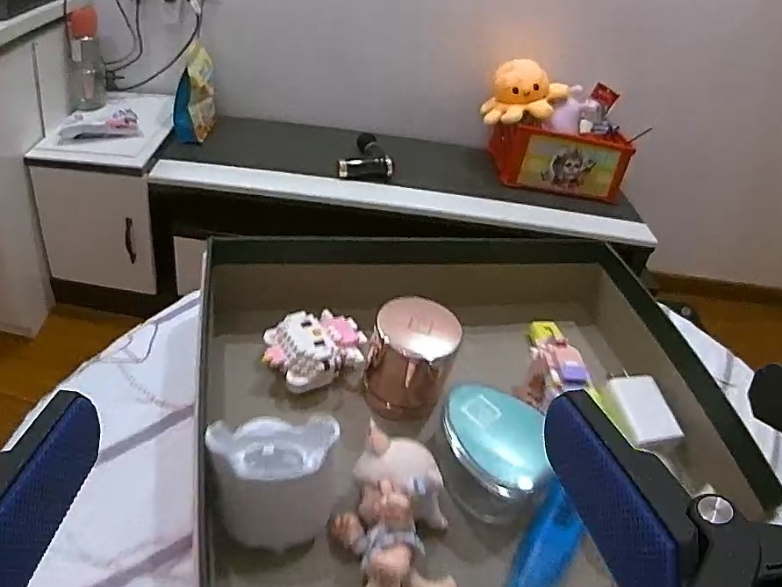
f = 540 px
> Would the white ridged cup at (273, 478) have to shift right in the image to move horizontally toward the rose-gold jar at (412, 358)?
yes
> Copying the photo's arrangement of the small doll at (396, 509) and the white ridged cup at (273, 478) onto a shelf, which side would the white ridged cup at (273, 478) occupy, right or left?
left
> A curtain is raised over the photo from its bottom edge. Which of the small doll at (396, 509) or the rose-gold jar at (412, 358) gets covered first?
the small doll
